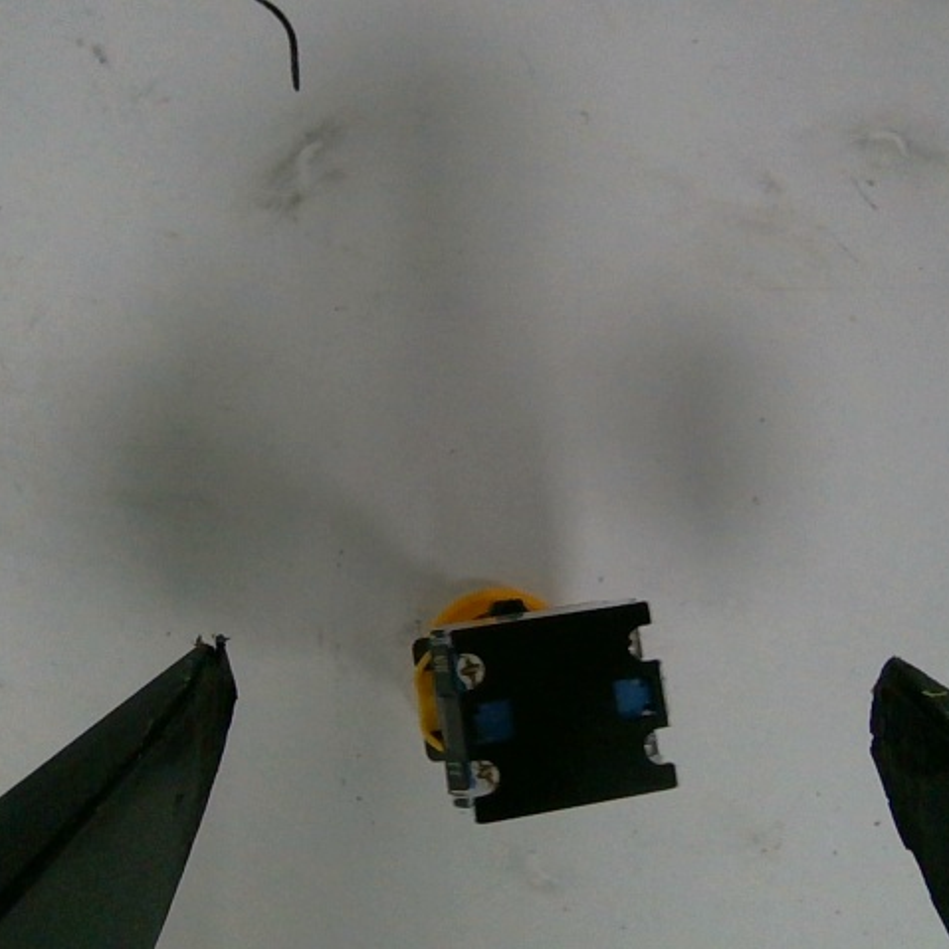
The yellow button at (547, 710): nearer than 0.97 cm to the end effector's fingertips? nope
